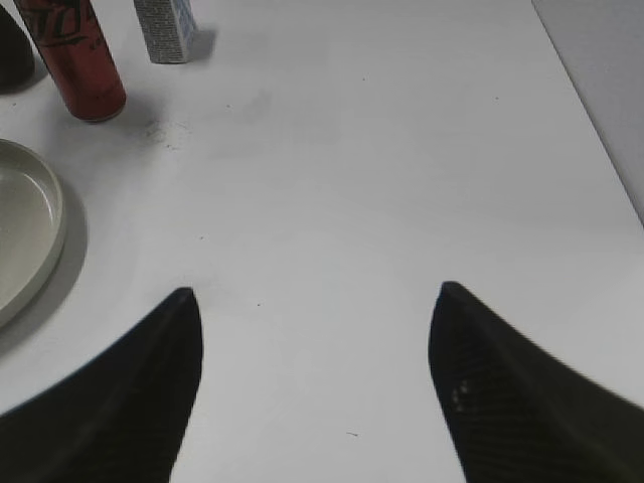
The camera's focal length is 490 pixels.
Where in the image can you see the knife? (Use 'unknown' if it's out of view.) unknown
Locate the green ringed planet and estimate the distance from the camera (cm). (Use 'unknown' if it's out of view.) unknown
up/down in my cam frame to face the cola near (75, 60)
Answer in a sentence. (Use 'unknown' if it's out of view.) Move up in the image.
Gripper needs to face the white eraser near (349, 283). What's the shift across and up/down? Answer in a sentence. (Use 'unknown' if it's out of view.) unknown
